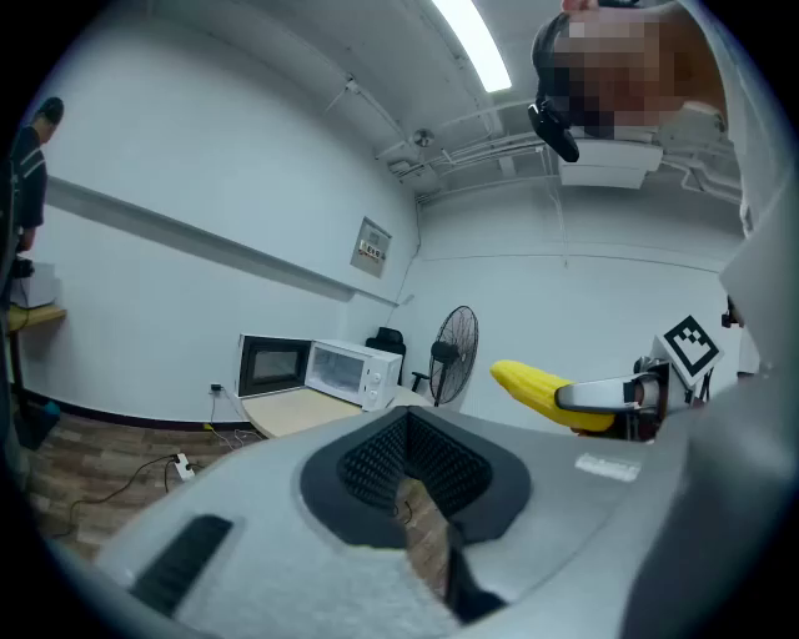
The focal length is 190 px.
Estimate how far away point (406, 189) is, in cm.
224.6
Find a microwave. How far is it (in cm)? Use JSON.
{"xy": [353, 373], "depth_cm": 110.3}
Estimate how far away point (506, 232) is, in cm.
179.7
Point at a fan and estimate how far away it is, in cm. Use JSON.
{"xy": [453, 353], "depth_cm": 143.3}
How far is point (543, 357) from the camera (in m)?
1.405
